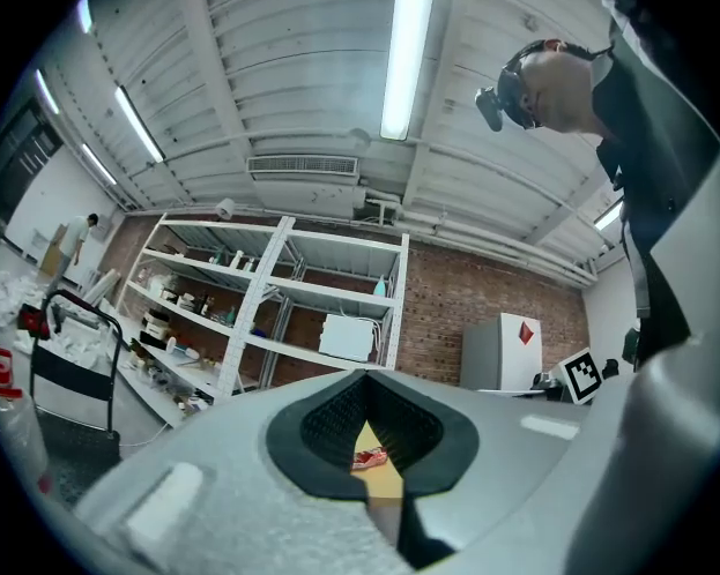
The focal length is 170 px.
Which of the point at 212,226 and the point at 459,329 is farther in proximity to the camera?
the point at 459,329

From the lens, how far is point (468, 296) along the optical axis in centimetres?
183.2

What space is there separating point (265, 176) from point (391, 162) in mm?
1390

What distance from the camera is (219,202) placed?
2419mm

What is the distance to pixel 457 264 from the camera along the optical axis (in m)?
1.976

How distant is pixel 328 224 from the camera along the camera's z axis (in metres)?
2.140

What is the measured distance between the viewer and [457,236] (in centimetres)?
179.6

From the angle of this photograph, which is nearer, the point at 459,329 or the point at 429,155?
the point at 429,155

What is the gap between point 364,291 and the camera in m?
1.778

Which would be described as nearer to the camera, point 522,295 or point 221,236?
point 221,236

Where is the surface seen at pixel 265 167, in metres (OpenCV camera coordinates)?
(-1.006, -1.259, 1.485)

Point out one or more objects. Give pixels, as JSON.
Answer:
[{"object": "red wrapper", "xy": [368, 461]}, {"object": "table", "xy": [385, 487]}]

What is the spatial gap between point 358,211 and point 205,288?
6.948 ft

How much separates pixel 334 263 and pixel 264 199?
4.301ft

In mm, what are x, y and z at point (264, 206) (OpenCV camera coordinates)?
(-1273, -1073, 2008)

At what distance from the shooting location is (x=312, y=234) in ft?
4.171

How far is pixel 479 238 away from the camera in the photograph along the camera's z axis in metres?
1.807

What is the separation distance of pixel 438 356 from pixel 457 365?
0.754ft
